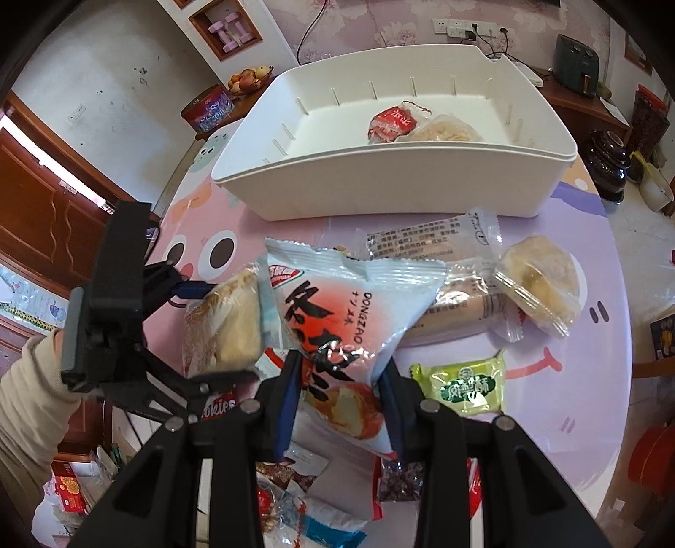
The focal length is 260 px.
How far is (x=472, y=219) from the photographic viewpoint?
0.520ft

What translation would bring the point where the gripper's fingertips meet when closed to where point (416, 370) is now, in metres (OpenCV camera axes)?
(0.052, 0.019, 0.036)

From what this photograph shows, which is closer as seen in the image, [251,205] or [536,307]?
[536,307]

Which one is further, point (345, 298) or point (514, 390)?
point (514, 390)

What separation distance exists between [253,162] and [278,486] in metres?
0.327

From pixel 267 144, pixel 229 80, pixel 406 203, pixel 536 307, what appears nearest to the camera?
pixel 536 307

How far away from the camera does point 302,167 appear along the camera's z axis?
0.176 meters

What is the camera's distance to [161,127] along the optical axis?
1542mm

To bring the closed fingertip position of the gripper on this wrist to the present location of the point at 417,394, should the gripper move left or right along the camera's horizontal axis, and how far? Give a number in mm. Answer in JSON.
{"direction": "right", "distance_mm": 27}

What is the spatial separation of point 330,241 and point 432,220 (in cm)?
9.6

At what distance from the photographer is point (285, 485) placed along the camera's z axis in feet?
0.541

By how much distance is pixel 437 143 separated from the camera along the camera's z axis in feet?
0.442

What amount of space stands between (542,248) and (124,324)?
9.98 inches

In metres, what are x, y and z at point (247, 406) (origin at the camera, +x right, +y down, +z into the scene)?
(-0.030, 0.039, 0.075)

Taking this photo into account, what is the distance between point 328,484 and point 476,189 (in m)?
0.257

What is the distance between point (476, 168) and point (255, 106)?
26.3 cm

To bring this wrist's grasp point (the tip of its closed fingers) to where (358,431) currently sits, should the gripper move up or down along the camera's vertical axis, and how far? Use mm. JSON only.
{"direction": "down", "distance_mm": 24}

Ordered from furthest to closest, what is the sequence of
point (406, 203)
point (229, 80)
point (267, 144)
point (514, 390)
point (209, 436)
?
1. point (229, 80)
2. point (267, 144)
3. point (406, 203)
4. point (514, 390)
5. point (209, 436)

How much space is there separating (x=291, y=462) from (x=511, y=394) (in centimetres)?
18.1

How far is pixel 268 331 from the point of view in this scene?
0.193m

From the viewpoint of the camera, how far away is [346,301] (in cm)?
10.4

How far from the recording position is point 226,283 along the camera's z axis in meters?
0.209

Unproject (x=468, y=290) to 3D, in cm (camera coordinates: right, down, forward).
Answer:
(7.9, 0.0, 14.3)

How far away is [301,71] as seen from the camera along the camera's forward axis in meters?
0.273

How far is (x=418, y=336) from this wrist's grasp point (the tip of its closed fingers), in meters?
0.060

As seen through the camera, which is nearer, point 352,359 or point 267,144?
point 352,359

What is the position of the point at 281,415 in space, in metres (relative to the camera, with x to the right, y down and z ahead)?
(-0.019, 0.041, 0.075)
